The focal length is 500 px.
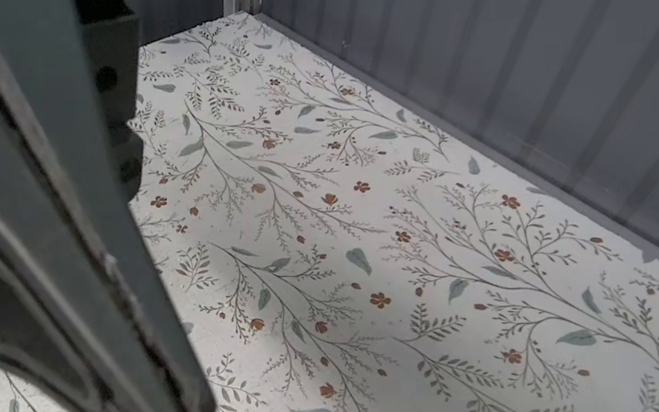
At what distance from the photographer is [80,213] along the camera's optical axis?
0.07 meters

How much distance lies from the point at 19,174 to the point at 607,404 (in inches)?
17.84

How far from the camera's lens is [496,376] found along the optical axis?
0.42 meters

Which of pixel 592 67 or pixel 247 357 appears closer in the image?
pixel 247 357

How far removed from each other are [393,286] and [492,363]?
0.316ft

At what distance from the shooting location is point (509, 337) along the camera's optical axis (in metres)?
0.45

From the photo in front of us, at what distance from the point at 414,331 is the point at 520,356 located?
82mm

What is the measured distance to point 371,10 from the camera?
28.79 inches

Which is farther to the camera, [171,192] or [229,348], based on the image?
[171,192]

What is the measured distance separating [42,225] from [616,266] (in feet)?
1.81

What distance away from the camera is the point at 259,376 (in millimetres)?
378

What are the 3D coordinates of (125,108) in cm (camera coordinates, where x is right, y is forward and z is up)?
(-5.6, 13.2, 2.5)

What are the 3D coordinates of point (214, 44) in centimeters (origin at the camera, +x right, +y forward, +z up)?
(-17.4, 75.2, 21.7)

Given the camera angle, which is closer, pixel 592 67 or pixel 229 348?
pixel 229 348

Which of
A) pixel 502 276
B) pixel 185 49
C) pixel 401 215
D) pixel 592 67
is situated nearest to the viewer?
pixel 502 276

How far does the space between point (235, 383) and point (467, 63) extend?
0.46 metres

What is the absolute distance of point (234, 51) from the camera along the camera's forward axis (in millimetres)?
743

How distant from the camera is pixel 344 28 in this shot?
2.542ft

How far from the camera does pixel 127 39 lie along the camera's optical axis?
122 mm

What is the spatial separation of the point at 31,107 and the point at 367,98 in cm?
63.8

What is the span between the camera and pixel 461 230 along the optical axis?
1.753ft

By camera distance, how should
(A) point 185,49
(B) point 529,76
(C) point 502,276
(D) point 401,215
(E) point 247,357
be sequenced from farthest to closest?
(A) point 185,49 > (B) point 529,76 > (D) point 401,215 > (C) point 502,276 > (E) point 247,357

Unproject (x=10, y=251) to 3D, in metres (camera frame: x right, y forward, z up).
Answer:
(-0.042, 0.058, -0.005)
